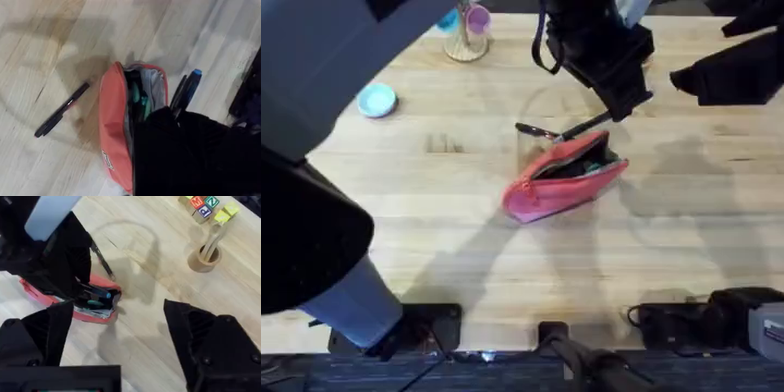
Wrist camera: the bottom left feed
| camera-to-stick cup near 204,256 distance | 46.5 centimetres |
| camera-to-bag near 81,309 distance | 41.2 centimetres |
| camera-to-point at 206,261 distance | 45.7 centimetres |
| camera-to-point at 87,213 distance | 51.7 centimetres |
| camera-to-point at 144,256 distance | 50.8 centimetres |
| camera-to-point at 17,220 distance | 16.2 centimetres |
